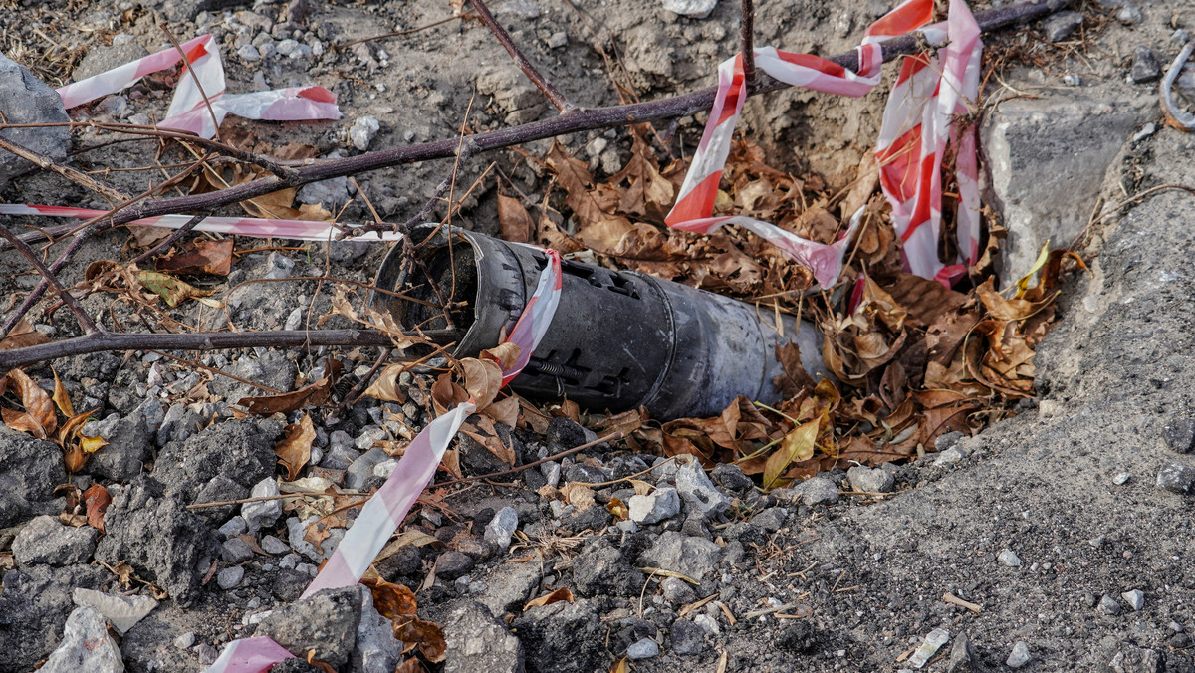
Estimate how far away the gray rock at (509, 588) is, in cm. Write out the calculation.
Edges: (485, 605), (540, 561)
True size ~ 6.4 cm
Apparent size = sqrt((540 - 485)**2 + (605 - 561)**2) = 70 px
Focal length ~ 3100 px
Depth = focal length * true size / apparent size = 3100 * 6.4 / 70 = 283.4 cm
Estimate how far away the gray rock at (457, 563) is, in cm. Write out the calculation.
Edges: (435, 565), (474, 565)
True size ~ 3.6 cm
Apparent size = 474 - 435 = 39 px
Depth = focal length * true size / apparent size = 3100 * 3.6 / 39 = 286.2 cm
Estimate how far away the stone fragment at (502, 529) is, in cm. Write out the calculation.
Edges: (513, 508), (488, 541)
True size ~ 3.9 cm
Apparent size = sqrt((513 - 488)**2 + (541 - 508)**2) = 41 px
Depth = focal length * true size / apparent size = 3100 * 3.9 / 41 = 294.9 cm
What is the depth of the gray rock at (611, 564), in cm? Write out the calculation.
Edges: (572, 573), (642, 574)
True size ~ 6.5 cm
Apparent size = sqrt((642 - 572)**2 + (574 - 573)**2) = 70 px
Depth = focal length * true size / apparent size = 3100 * 6.5 / 70 = 287.9 cm
